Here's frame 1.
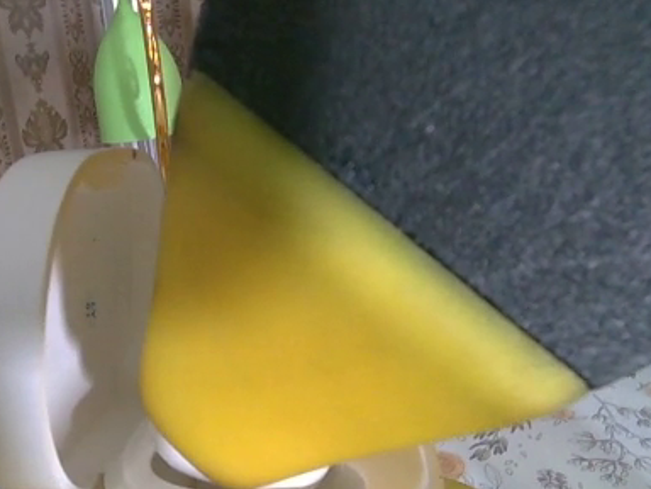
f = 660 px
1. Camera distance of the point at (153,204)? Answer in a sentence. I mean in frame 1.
The estimated depth of the point at (153,204) from the camera is 0.100 metres.
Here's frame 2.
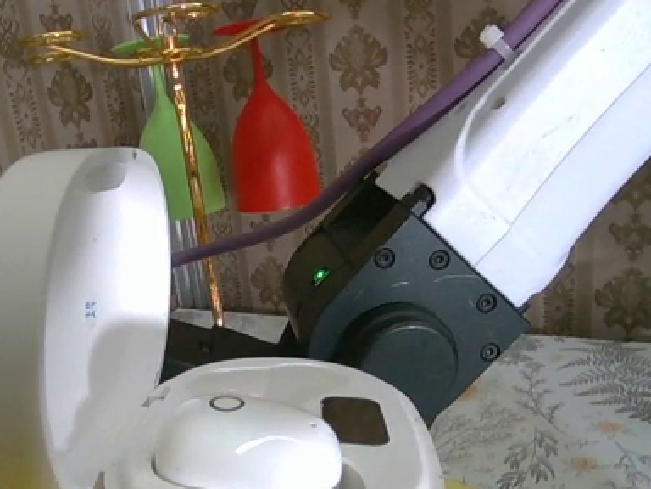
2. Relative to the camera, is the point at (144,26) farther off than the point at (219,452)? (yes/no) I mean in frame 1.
yes
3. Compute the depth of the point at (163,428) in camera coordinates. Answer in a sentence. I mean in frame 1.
From where the picture was taken, the point at (163,428) is about 0.063 metres away.
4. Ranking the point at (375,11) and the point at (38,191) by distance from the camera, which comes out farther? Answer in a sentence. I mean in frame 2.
As for the point at (375,11) and the point at (38,191), the farther away is the point at (375,11).
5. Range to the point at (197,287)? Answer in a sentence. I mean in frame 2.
Seen from the camera, the point at (197,287) lies at a depth of 0.889 metres.
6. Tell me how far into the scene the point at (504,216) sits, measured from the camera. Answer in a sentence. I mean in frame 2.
The point at (504,216) is at a depth of 0.211 metres.
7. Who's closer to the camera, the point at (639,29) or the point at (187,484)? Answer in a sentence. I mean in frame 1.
Of the point at (639,29) and the point at (187,484), nearest the camera position is the point at (639,29).
